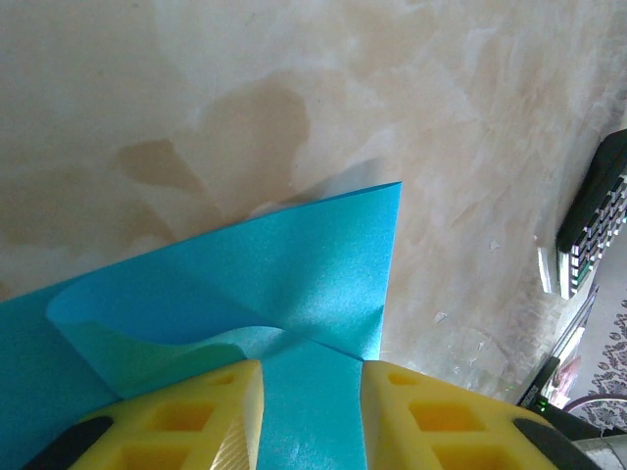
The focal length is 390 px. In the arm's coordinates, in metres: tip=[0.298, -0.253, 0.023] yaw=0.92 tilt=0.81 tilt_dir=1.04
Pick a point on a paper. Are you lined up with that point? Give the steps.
Paper: pixel (162, 317)
Going straight down, the gripper lands at: (292, 366)
Gap right in the picture ≈ -0.030 m
Gap up in the picture ≈ 0.028 m
Picture right, in the arm's axes = (cos(yaw), sin(yaw)) = (cos(0.92), sin(0.92)) = (0.606, 0.796)
Picture up, in the arm's axes = (-sin(yaw), cos(yaw)) = (-0.796, 0.606)
Move = gap right × picture right + gap up × picture up = -0.030 × (0.606, 0.796) + 0.028 × (-0.796, 0.606) = (-0.040, -0.007) m
Target = tip + move = (0.298, -0.253) + (-0.040, -0.007) = (0.258, -0.260) m
Distance to move = √((-0.040)² + (-0.007)²) = 0.041 m
Lined up (within 0.02 m)? 0.041 ≥ 0.02, so no
